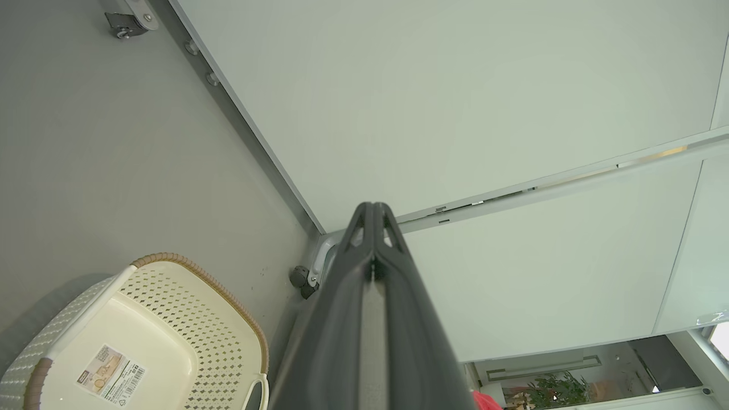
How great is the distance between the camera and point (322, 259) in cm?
92.7

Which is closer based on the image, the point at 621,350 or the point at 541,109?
the point at 541,109

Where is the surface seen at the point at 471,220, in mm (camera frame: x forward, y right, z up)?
(905, 347, -78)

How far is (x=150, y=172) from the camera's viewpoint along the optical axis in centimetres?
54.0

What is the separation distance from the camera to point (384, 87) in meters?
0.69

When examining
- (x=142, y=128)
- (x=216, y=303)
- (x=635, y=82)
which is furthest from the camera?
(x=635, y=82)

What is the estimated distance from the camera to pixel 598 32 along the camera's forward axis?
1.890 ft

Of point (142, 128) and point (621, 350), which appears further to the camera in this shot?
point (621, 350)

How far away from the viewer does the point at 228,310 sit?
46.7cm

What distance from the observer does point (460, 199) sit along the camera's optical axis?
34.04 inches

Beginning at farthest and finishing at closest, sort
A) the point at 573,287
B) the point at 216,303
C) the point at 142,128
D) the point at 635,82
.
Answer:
the point at 573,287, the point at 635,82, the point at 142,128, the point at 216,303

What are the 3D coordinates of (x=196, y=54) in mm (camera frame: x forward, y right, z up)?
(731, -449, 381)

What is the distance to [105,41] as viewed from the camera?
0.52 m

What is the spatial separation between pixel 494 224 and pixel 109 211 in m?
0.97

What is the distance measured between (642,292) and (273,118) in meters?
1.47

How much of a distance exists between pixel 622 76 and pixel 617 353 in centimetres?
452.8

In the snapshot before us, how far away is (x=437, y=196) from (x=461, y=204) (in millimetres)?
85

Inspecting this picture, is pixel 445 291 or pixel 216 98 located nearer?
pixel 216 98

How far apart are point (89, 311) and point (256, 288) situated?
1.536 ft

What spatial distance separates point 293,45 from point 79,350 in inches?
26.84

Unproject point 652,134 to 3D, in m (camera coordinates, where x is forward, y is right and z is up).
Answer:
(0.693, 0.753, 0.162)

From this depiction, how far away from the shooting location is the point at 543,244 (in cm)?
93.2

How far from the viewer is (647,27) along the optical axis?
55.9 centimetres
